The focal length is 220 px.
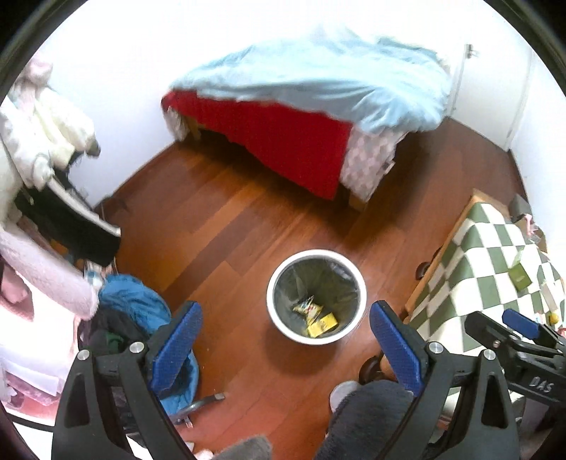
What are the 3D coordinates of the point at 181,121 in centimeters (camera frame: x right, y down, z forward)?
(-79.8, -91.0, 134.6)

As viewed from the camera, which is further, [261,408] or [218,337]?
[218,337]

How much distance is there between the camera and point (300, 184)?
3.289ft

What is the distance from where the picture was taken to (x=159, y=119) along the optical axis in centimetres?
125.3

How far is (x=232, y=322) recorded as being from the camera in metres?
0.769

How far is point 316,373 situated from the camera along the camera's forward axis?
64.4 cm

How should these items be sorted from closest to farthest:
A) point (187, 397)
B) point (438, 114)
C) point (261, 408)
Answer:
1. point (187, 397)
2. point (261, 408)
3. point (438, 114)

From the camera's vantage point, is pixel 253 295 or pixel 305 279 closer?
pixel 305 279

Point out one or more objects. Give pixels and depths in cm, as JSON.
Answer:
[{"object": "yellow snack wrapper", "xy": [306, 306], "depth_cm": 73.9}, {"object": "light blue duvet", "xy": [318, 81], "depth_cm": 57.2}, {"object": "white round trash bin", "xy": [279, 318], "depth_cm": 53.2}, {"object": "yellow box", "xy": [322, 323], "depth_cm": 70.7}]

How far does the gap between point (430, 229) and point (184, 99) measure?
65.97 inches

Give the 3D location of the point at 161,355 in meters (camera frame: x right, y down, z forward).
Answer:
(-0.051, 0.047, 0.069)

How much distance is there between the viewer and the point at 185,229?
103.9cm

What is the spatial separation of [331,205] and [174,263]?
815 mm

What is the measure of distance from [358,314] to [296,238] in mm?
516

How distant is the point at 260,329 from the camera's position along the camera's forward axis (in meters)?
0.749

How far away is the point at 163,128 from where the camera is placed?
4.368ft

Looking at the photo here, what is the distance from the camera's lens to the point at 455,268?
0.400m

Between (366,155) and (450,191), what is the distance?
842mm
